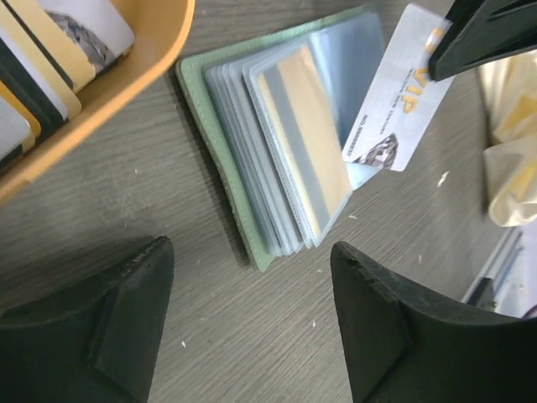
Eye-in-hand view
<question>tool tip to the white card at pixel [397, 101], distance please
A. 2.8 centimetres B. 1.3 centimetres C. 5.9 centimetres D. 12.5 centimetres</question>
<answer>D.</answer>
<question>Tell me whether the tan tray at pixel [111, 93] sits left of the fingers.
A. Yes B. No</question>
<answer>A.</answer>
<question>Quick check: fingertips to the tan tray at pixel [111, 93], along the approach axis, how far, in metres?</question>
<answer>0.005 metres</answer>
